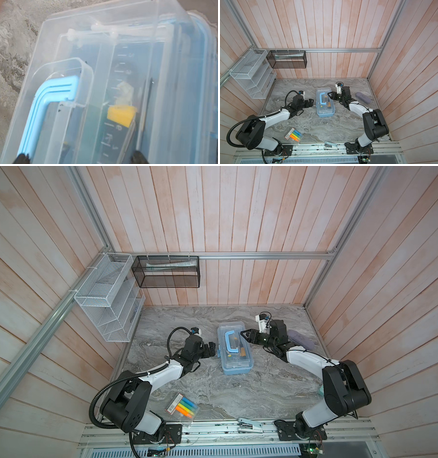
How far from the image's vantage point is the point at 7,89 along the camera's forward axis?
1.471ft

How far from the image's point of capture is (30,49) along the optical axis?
1.431 ft

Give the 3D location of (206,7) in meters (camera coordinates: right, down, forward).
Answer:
(0.109, -0.081, 0.244)

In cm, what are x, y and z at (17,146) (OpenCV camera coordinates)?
(-7.7, 5.0, 17.1)

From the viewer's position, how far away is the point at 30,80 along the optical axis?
0.590ft

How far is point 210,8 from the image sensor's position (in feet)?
0.790

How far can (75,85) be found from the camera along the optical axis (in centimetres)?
15.0

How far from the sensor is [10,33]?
523mm

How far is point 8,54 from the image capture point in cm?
49.2

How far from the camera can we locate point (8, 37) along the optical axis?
520 millimetres

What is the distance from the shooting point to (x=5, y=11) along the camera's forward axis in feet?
1.918
